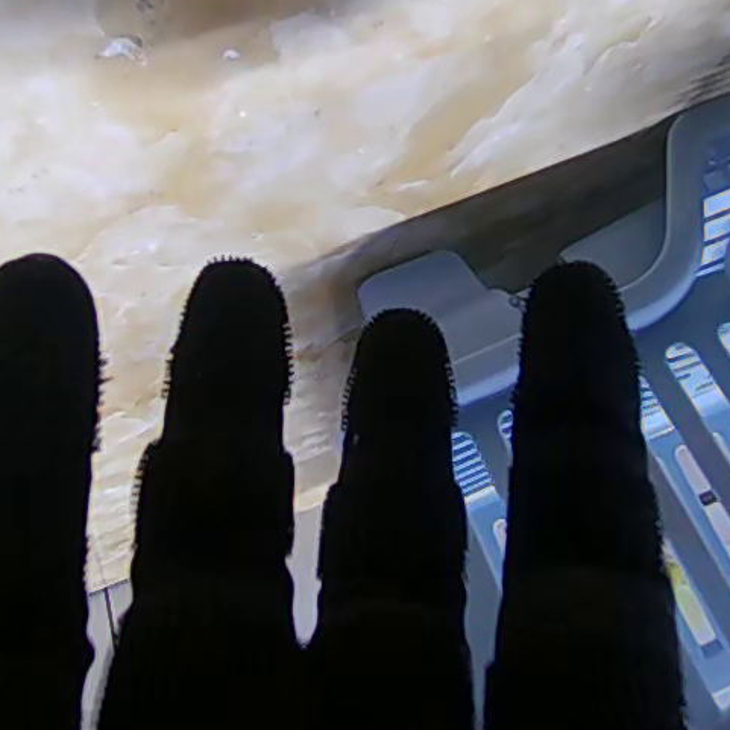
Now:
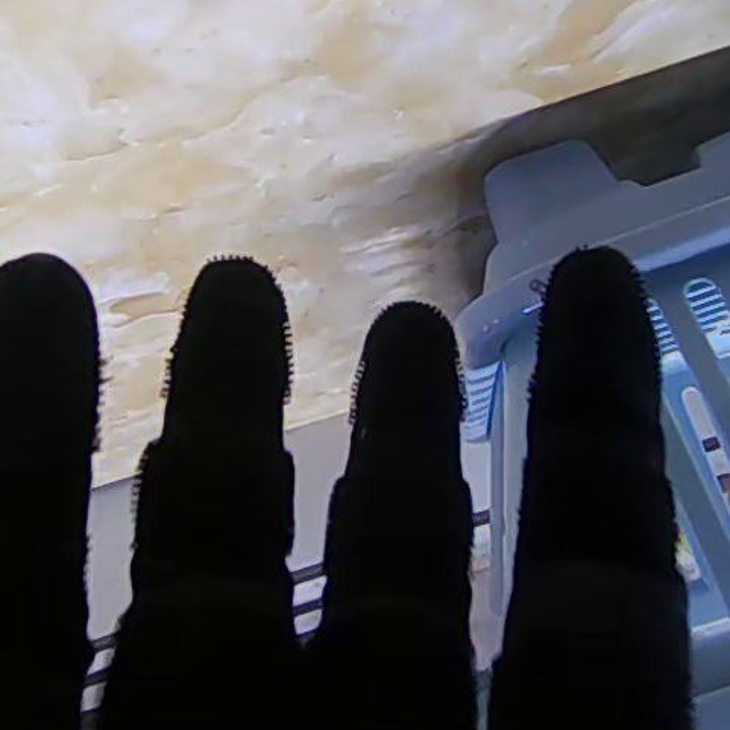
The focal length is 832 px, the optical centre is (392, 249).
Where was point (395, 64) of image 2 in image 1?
[244, 189]
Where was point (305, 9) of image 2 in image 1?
[141, 143]
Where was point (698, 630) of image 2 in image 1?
out of view
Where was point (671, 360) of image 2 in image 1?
hidden
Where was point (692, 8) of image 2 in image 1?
[539, 121]
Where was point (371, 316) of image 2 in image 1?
hidden
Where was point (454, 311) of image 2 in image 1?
hidden
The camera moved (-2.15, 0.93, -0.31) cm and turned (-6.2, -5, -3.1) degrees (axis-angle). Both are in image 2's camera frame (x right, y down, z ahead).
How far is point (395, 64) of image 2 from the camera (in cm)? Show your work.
Same point in image 1: (244, 189)
Lens distortion: small
With the camera's turn undone = (244, 189) rotated by (6.2, 5, 3.1) degrees = (322, 93)
Shift in x = 322 − 395 = -73 px
Pixels from centre = 322 − 392 = -70 px
Depth = (focal length × move right − pixels from centre × move ahead) ÷ shift = (832 × (-2.15) − (-70) × (-0.31)) ÷ (-73) = (-1788.8 − 21.7) ÷ (-73) = -1810.5 ÷ (-73) = 24.8 cm
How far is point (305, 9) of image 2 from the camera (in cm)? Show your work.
Same point in image 1: (141, 143)
Lens distortion: small
With the camera's turn undone = (141, 143) rotated by (6.2, 5, 3.1) degrees = (223, 42)
Shift in x = 223 − 305 = -82 px
Pixels from centre = 223 − 392 = -169 px
Depth = (focal length × move right − pixels from centre × move ahead) ÷ shift = (832 × (-2.15) − (-169) × (-0.31)) ÷ (-82) = (-1788.8 − 52.39) ÷ (-82) = -1841.19 ÷ (-82) = 22.5 cm
